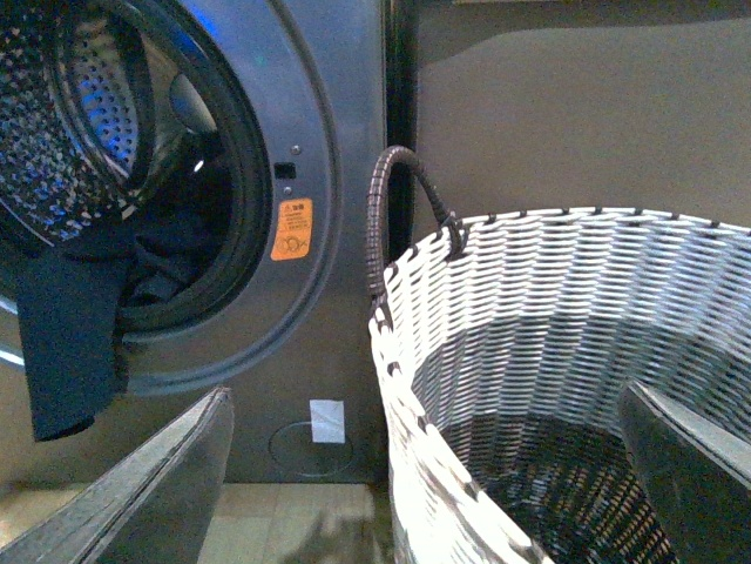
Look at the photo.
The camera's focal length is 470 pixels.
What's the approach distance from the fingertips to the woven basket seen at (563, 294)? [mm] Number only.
310
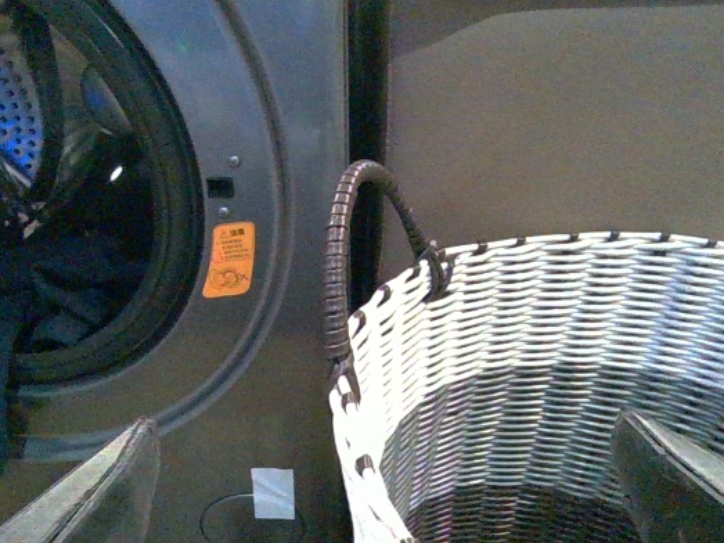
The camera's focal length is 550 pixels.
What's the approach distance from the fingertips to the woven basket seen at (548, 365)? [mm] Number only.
300
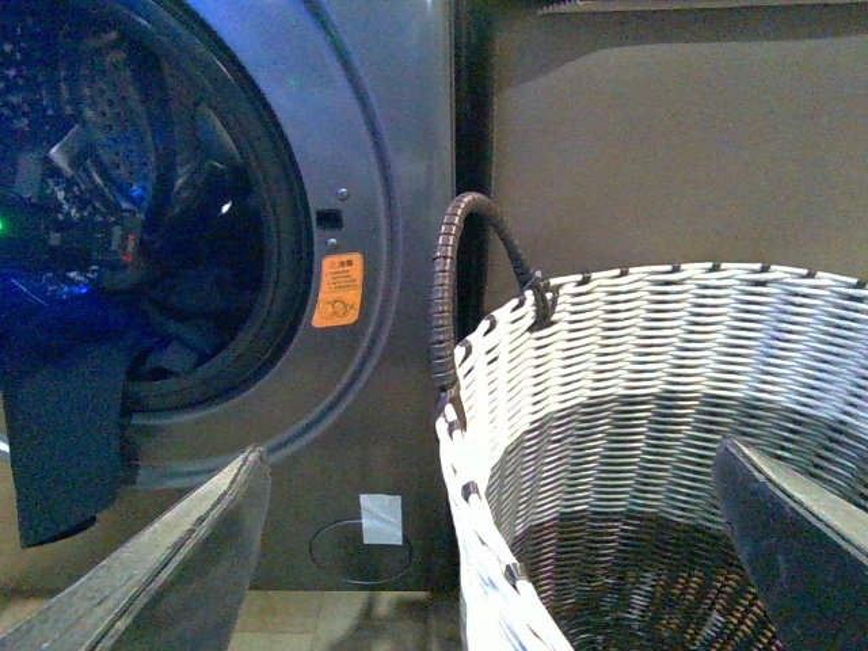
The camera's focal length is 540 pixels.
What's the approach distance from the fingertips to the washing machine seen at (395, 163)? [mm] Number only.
296
